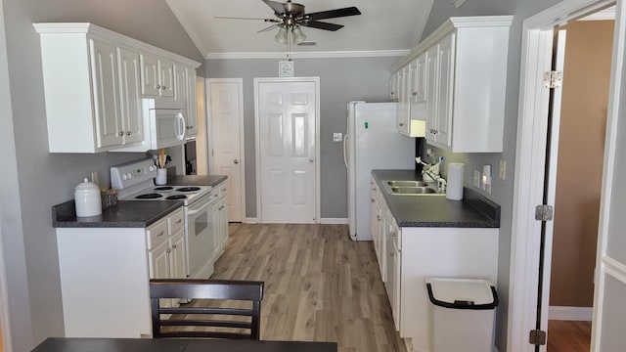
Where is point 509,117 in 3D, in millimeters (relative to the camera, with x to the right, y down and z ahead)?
(1198, -355, 2682)

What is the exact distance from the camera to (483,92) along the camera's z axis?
2775mm

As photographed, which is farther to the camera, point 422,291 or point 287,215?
point 287,215

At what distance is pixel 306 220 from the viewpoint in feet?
21.8

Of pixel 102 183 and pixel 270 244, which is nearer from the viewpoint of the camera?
pixel 102 183

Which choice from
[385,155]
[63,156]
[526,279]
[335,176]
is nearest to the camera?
[526,279]

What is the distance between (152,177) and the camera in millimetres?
4340

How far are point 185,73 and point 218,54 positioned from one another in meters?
1.98

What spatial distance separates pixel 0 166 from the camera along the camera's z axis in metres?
2.61

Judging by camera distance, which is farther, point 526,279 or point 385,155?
point 385,155

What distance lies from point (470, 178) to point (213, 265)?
2792mm

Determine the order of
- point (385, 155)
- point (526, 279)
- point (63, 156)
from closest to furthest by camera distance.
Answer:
1. point (526, 279)
2. point (63, 156)
3. point (385, 155)

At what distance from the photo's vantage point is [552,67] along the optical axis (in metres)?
2.43

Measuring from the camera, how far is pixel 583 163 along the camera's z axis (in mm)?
3270

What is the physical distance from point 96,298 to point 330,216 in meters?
3.99

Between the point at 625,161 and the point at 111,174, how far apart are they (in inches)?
138

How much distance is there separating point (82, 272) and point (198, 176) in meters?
2.12

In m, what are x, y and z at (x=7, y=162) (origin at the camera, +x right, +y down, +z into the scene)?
(-1.82, -0.08, 2.61)

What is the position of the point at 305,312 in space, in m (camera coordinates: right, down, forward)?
(-0.06, 1.15, 3.70)

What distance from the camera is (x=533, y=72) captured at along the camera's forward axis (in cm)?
242

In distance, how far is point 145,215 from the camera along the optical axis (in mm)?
3143

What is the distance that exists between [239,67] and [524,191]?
478cm

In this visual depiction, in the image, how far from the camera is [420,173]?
17.0 feet
